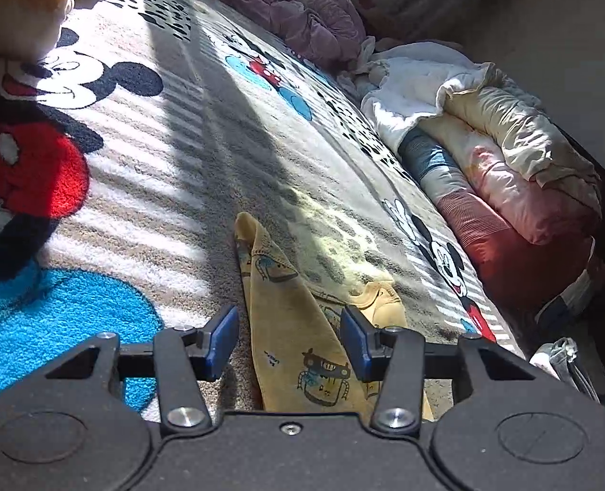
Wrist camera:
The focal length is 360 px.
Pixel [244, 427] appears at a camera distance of six centimetres.
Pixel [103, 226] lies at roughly sixteen centimetres from the camera.
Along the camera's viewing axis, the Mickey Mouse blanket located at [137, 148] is twenty-two centimetres out.
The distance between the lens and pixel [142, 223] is eighteen centimetres.
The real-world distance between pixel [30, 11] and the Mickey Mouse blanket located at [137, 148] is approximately fourteen centimetres.
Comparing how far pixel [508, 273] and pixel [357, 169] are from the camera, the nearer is pixel [357, 169].
